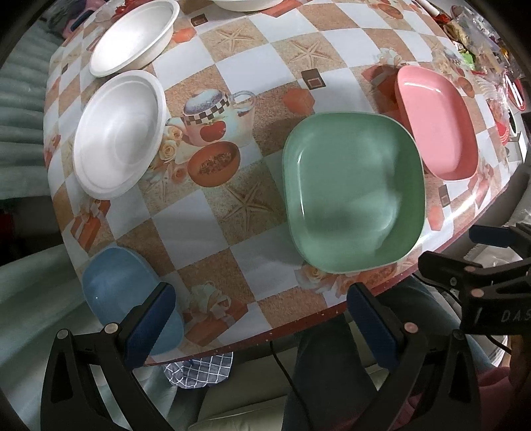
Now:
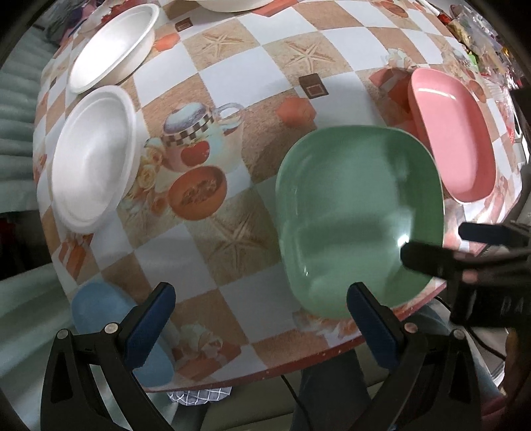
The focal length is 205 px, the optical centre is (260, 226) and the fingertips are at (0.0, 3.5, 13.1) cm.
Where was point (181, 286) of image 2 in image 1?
[194, 249]
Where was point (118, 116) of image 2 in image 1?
[142, 98]
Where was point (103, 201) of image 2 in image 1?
[126, 171]
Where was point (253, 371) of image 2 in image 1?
[258, 332]
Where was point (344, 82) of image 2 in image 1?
[340, 77]
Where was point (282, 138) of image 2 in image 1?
[287, 121]
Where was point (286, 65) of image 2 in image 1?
[291, 61]
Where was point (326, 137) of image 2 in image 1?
[323, 121]
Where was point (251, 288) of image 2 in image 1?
[258, 247]
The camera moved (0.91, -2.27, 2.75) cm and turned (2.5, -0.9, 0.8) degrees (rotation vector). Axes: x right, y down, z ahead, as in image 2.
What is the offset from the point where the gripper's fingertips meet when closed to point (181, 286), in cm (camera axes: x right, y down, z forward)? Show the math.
Same point in image 1: (194, 249)
Lens distortion: too large to triangulate
Depth by eye ~ 16.3 cm
Right of the camera ~ -6.9 cm
Down from the camera ~ 5.2 cm
From the fingertips = (right, down, depth) - fingertips = (-6.9, 5.2, 16.3) - (0.0, 3.5, 13.1) = (-6.9, 1.7, 3.2) cm
If I closed now, would that point be between the fingertips? no
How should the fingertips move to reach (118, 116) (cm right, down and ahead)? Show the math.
Same point in image 1: (142, 98)
Lens distortion: too large to triangulate
Depth by eye ~ 13.5 cm
Right of the camera ~ -13.1 cm
Down from the camera ~ -10.2 cm
From the fingertips = (right, down, depth) - fingertips = (-13.1, -10.2, 13.5) - (0.0, 3.5, 13.1) = (-13.1, -13.7, 0.4) cm
If I closed now, would that point be between the fingertips? no
